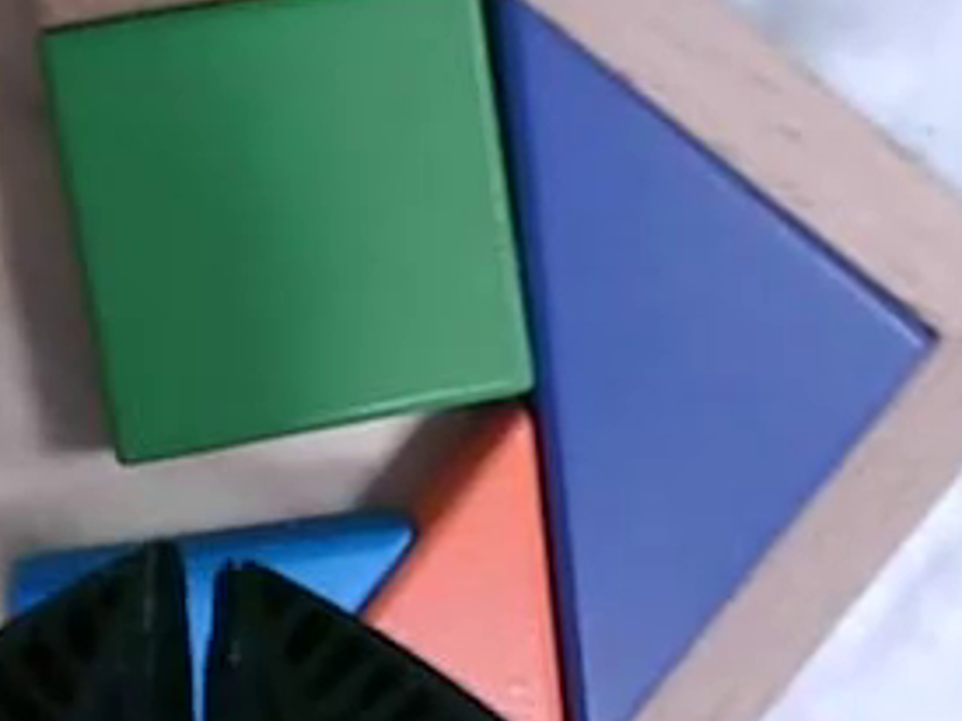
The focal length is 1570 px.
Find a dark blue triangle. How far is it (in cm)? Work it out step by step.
Pixel: (680, 355)
Endpoints: (535, 375), (924, 328)
Size in the image = sqrt((924 - 535)**2 + (375 - 328)**2) = 392 px
Physical size ~ 3.3 cm
Distance = focal length * physical size / size in the image = 1570 * 3.3 / 392 = 13.2 cm
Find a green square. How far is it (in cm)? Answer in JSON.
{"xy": [288, 201], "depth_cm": 12.4}
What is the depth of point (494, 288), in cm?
12.7
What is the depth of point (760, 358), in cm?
13.0
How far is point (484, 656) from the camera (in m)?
0.132
